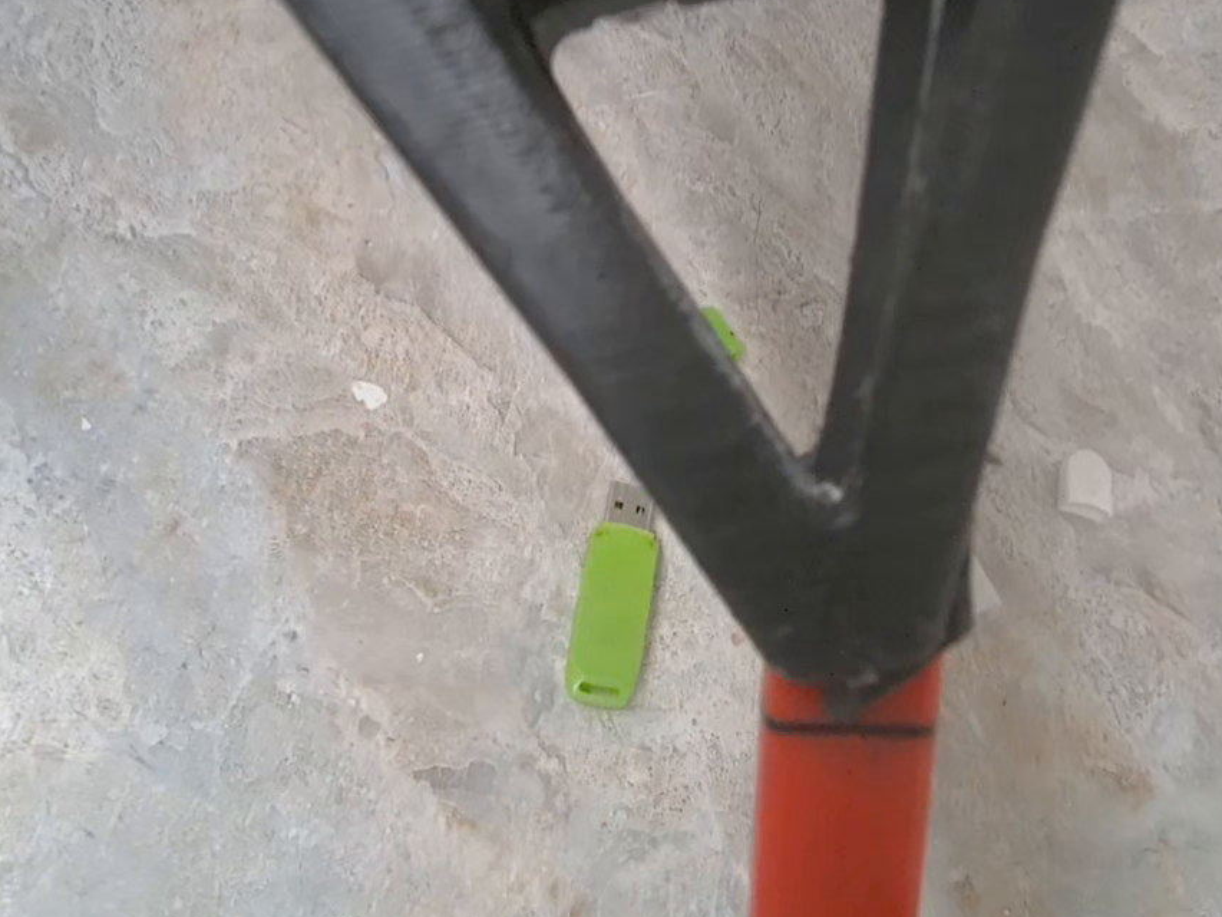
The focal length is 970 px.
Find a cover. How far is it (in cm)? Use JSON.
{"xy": [839, 896], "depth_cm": 9.6}
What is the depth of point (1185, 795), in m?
0.288
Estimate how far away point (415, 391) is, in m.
0.269
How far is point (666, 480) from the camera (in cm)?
8.0
